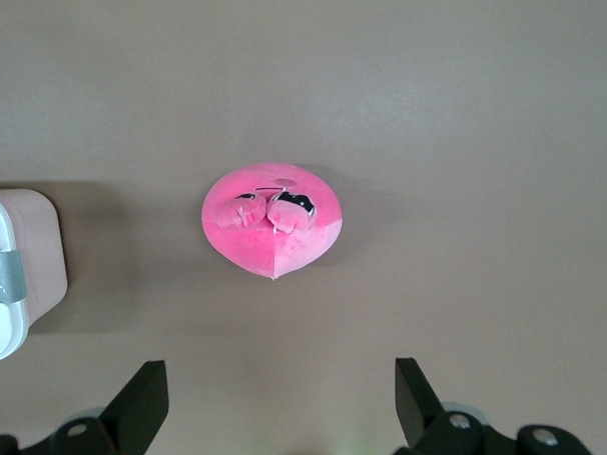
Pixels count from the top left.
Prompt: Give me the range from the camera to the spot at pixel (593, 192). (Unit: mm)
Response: Approximately 581 millimeters

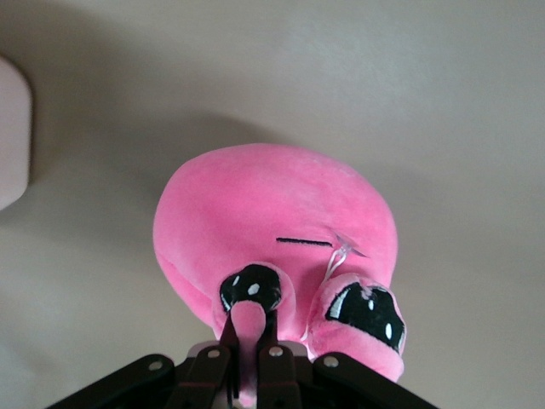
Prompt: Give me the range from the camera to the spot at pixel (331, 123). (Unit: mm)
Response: Approximately 421 millimeters

